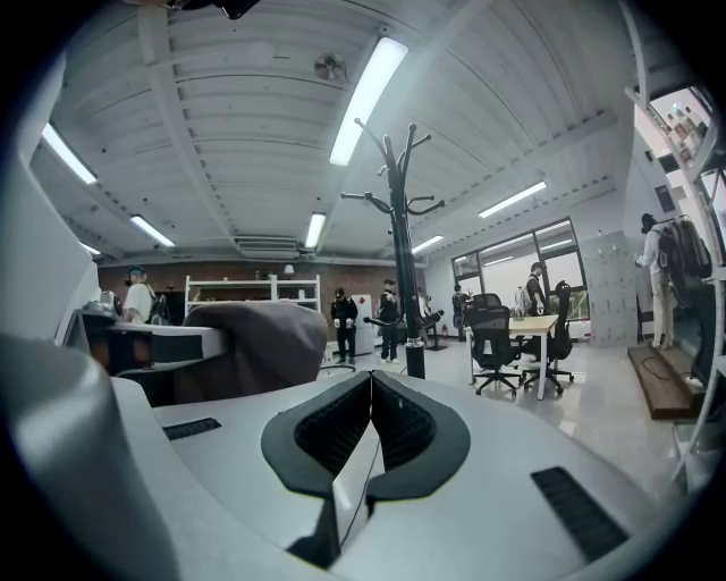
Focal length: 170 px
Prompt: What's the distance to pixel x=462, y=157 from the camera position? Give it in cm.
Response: 129.6 centimeters

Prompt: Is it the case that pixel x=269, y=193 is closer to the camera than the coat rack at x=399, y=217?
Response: no

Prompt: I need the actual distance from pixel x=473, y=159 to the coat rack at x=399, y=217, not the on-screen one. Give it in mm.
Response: 1767 millimeters

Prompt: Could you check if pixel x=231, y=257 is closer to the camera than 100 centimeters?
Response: no

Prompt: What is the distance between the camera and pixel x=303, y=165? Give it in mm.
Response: 1365 millimeters

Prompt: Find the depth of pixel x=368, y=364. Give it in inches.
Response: 104.0 inches

